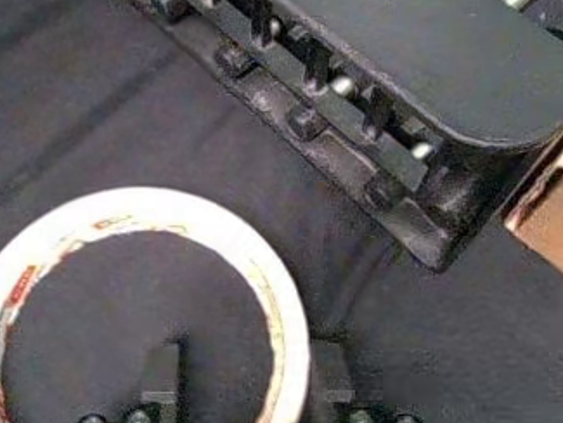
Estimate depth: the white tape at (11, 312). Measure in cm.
Roughly 19.0 cm.

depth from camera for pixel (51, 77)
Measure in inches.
Approximately 8.9 in.

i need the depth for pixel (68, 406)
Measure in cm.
That's 18.3 cm.

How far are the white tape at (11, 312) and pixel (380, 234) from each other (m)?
Somewhere around 0.109 m.

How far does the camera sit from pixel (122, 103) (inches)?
8.8 in from the camera.

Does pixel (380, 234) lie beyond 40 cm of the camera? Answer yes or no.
No

